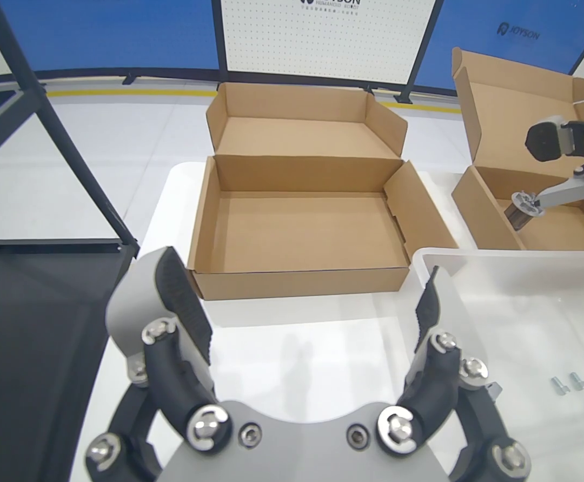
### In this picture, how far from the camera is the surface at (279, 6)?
155.4 cm

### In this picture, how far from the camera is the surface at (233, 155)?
40.0 cm

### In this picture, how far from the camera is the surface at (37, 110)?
35.4 cm

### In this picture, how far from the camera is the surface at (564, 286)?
35.4 cm

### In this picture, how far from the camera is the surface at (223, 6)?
151.6 cm

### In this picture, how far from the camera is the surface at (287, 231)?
40.2 cm

